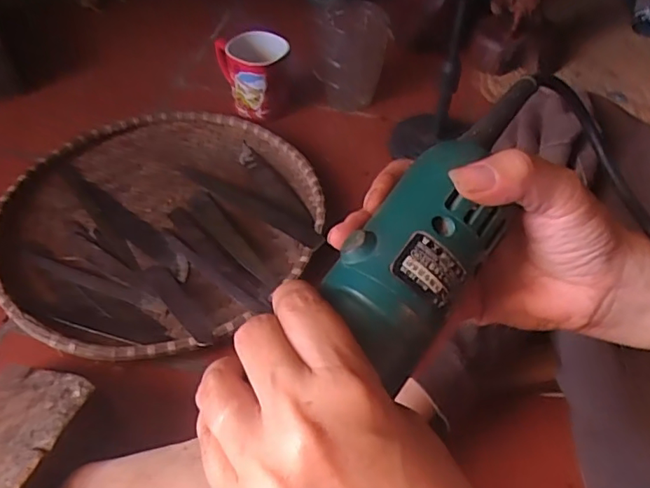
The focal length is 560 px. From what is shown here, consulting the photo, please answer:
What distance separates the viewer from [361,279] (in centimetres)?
21.9

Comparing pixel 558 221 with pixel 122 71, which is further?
pixel 122 71

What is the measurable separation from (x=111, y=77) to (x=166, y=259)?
1.744 feet

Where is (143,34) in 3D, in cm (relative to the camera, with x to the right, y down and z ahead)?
(-32.9, -37.8, 100.4)

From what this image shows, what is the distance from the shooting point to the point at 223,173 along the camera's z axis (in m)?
0.667

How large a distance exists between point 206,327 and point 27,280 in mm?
193

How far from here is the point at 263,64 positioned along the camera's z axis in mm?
674

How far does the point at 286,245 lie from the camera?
594 mm

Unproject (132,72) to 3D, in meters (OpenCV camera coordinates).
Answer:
(-0.341, -0.303, 0.984)

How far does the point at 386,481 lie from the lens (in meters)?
0.172

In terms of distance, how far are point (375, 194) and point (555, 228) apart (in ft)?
0.259

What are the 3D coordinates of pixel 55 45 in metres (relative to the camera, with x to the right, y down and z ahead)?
(-0.455, -0.336, 0.939)

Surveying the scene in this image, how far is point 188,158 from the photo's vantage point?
2.268 feet

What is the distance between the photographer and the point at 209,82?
3.252 feet

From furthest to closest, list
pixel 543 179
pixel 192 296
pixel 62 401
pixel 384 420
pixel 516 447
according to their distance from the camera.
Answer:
pixel 192 296
pixel 516 447
pixel 62 401
pixel 543 179
pixel 384 420

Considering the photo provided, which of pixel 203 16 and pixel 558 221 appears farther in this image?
pixel 203 16

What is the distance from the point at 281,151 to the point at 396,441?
1.771 feet

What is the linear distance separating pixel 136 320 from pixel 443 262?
0.385 meters

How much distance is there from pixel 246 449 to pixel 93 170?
57.5 cm

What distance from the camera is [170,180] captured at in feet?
2.171

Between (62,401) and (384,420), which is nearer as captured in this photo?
(384,420)

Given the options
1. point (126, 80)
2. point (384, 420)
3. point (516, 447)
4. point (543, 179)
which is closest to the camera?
point (384, 420)

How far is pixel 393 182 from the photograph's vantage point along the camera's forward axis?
0.255 meters
